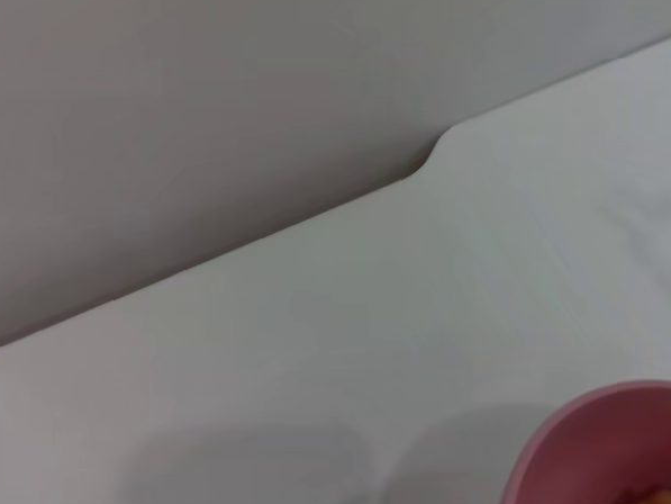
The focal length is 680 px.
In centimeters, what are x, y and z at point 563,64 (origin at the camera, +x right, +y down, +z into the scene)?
(15.6, -12.8, 47.7)

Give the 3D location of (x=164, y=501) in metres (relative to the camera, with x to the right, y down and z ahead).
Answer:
(-0.072, 0.105, 0.288)

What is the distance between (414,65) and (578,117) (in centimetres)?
14.5

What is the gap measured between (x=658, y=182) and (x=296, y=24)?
254 mm

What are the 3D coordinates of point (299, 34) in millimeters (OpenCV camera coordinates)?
(-17, -102, 324)

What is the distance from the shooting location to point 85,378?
32.0 cm

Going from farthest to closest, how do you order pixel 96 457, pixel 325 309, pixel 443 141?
pixel 443 141, pixel 325 309, pixel 96 457

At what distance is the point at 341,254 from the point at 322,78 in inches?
3.74

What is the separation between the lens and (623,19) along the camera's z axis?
478 millimetres

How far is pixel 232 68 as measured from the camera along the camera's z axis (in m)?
0.316

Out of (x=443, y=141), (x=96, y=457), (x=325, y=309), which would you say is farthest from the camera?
(x=443, y=141)

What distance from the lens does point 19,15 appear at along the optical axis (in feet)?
0.806

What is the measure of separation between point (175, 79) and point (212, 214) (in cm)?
9.5

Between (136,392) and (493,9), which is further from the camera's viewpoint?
(493,9)

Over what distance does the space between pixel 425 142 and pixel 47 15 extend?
0.256 meters

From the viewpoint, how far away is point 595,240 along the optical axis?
39.9cm

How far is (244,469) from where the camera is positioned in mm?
299

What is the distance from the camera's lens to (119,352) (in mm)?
330

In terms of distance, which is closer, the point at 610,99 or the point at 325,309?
the point at 325,309

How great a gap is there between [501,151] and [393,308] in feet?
0.485

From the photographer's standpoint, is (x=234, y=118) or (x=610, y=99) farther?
(x=610, y=99)

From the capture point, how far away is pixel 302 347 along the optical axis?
1.115 feet

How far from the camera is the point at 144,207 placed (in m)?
0.349
